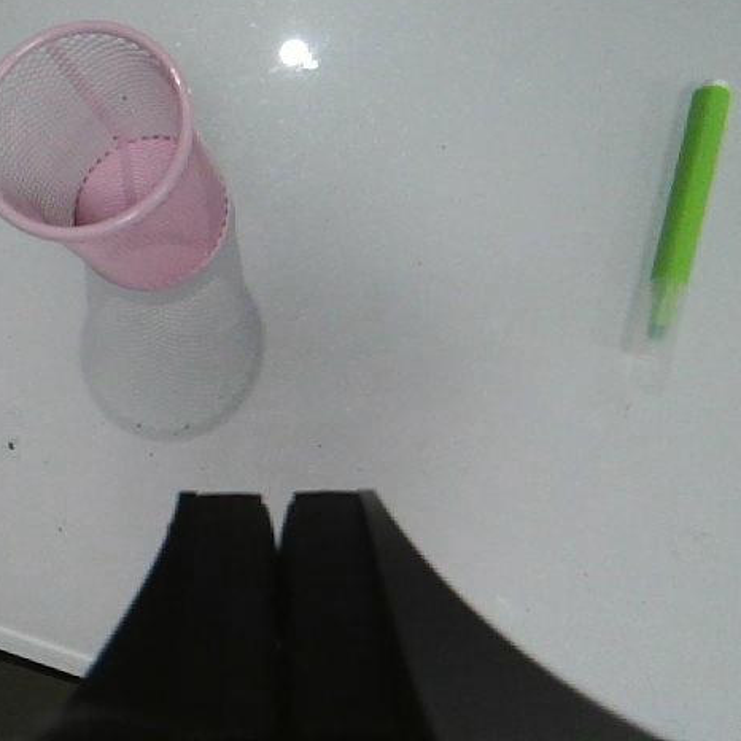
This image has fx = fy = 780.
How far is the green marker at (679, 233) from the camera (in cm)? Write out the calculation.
True size ≈ 12.4 cm
Edge pixels: (652, 353), (715, 81)
Size in the image = √((715 − 652)² + (353 − 81)²) = 279 px
Distance from the camera = focal length × true size ÷ size in the image = 780 × 12.4 ÷ 279 = 34.7 cm
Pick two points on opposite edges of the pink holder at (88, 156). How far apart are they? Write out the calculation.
True size ≈ 12.0 cm
Edge pixels: (42, 31), (141, 288)
Size in the image = √((141 − 42)² + (288 − 31)²) = 275 px
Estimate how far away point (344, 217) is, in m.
0.383
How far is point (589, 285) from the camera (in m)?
0.359
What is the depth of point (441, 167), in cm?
38.0
